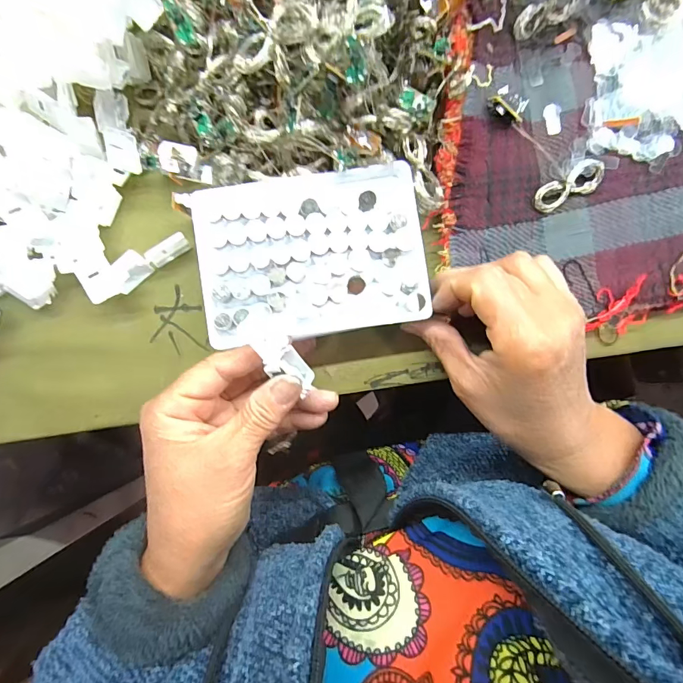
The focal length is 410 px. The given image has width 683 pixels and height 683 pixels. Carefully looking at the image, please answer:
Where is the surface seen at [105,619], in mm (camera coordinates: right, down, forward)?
(-116, 137, 199)

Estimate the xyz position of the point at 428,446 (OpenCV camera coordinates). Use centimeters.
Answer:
(7.2, 8.8, 34.3)

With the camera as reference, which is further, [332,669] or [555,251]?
[555,251]

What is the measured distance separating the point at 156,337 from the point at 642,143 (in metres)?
0.333

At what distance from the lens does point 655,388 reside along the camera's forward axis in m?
0.992

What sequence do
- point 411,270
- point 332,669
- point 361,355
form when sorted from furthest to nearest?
point 361,355
point 411,270
point 332,669

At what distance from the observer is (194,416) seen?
0.219 metres

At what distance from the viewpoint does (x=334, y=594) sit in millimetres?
217

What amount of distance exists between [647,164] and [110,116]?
0.343 m

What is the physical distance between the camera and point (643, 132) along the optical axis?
0.262 m

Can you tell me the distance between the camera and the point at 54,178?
0.822ft

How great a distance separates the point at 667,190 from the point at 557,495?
0.204 m

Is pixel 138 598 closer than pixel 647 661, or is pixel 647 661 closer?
pixel 647 661

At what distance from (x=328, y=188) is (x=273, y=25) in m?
0.085

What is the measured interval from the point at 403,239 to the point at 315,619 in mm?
195

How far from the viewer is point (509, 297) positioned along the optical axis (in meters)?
0.203

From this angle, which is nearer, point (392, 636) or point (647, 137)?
point (392, 636)

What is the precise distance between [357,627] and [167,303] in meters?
0.220

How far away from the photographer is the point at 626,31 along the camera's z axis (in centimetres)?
26.2

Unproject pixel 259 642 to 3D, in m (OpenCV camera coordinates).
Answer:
(-0.035, 0.128, 0.172)

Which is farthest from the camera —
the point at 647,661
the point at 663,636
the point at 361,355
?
the point at 361,355

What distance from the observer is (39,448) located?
948 mm

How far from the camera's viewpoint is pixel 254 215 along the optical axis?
0.792 feet
